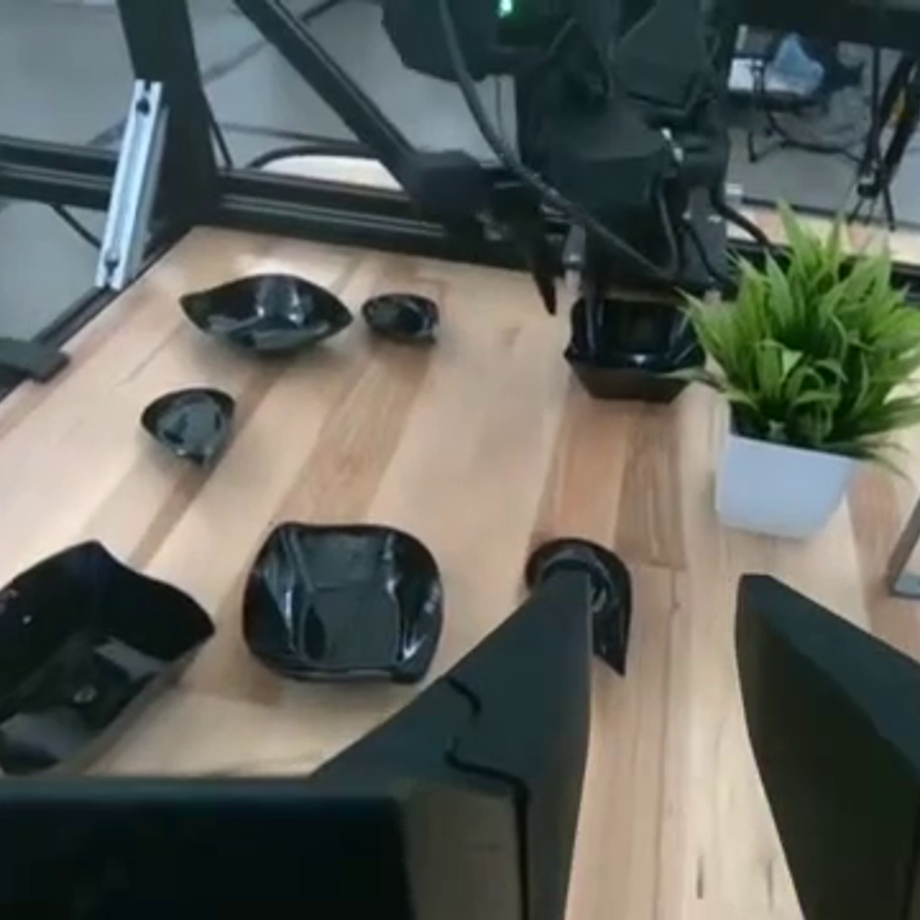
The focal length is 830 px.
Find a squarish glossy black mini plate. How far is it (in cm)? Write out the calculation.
Pixel: (37, 675)
Opposite edges: (7, 586), (109, 739)
Apparent size = √((109 - 7)² + (739 - 586)²) = 184 px
True size ≈ 7.5 cm
Distance from the camera = focal length × true size / apparent size = 830 × 7.5 / 184 = 33.8 cm
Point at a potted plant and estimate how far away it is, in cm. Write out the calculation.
Pixel: (816, 343)
Opposite edges: (727, 305), (887, 466)
Apparent size = √((887 - 727)² + (466 - 305)²) = 227 px
True size ≈ 11.0 cm
Distance from the camera = focal length × true size / apparent size = 830 × 11.0 / 227 = 40.2 cm
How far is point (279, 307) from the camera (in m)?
0.565
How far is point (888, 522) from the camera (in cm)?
47.8
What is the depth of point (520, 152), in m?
0.456
